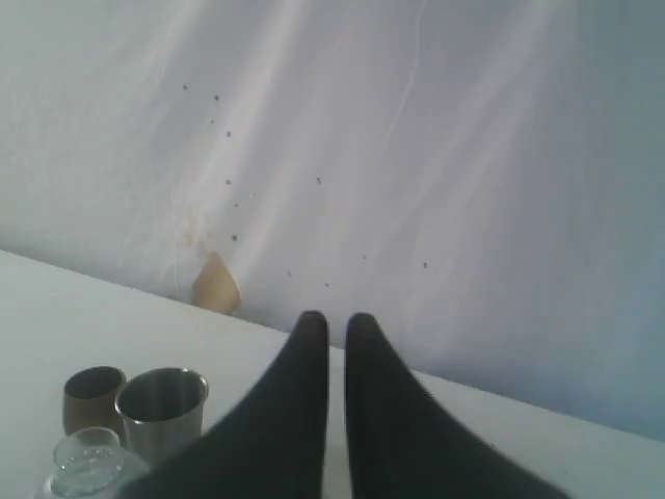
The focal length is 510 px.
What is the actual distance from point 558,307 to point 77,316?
805 millimetres

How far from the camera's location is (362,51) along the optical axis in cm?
72.1

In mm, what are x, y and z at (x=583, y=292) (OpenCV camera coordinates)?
(338, 89, 692)

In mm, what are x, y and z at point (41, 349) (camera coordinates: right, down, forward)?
(-462, 197, 823)

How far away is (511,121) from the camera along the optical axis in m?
0.663

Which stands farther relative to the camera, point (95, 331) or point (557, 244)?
point (95, 331)

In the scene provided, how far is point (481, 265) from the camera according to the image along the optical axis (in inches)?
29.07

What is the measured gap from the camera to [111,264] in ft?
3.500

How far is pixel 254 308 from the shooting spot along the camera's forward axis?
939mm

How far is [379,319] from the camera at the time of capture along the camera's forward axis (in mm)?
838

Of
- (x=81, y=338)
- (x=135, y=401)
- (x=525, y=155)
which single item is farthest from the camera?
(x=81, y=338)

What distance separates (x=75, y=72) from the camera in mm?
966

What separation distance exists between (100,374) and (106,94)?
0.555 meters

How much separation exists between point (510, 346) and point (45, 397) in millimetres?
665

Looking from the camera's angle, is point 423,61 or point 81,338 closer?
point 423,61

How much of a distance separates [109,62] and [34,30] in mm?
181

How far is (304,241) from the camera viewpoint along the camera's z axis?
33.55 inches

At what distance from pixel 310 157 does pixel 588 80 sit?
0.393 metres

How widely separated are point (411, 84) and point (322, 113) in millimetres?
144

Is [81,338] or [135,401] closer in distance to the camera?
[135,401]

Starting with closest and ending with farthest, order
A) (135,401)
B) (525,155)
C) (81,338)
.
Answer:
(135,401) → (525,155) → (81,338)

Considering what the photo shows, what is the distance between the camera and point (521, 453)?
2.096 feet

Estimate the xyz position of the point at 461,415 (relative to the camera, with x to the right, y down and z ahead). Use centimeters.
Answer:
(17.9, 25.9, 70.5)
